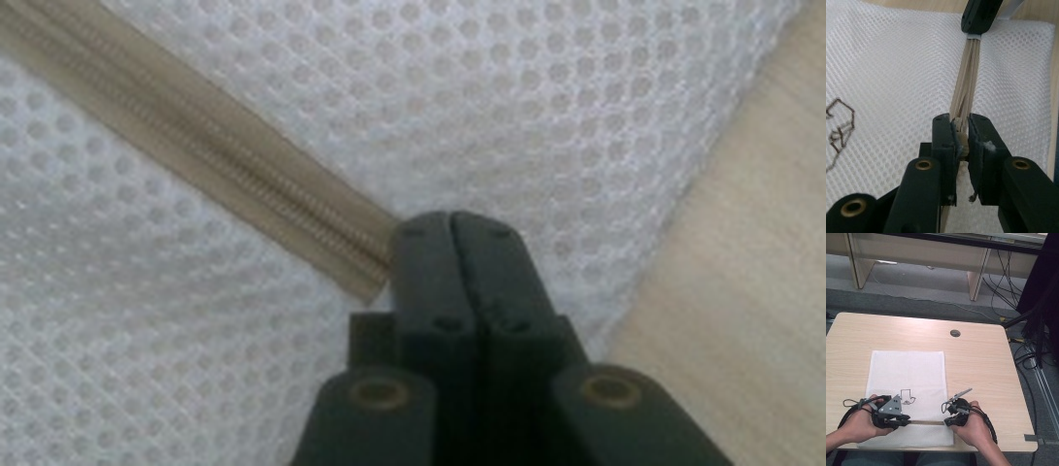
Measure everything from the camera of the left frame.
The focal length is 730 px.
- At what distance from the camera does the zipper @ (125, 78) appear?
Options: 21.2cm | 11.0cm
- 11.0cm
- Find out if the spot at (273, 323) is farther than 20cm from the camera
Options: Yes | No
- No
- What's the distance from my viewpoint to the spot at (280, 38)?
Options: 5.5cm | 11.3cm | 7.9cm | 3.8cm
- 11.3cm
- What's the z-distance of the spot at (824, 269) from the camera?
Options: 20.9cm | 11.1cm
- 11.1cm
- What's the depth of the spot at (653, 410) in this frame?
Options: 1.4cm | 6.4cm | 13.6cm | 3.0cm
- 6.4cm
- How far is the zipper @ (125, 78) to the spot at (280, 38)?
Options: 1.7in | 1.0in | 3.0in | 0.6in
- 1.0in
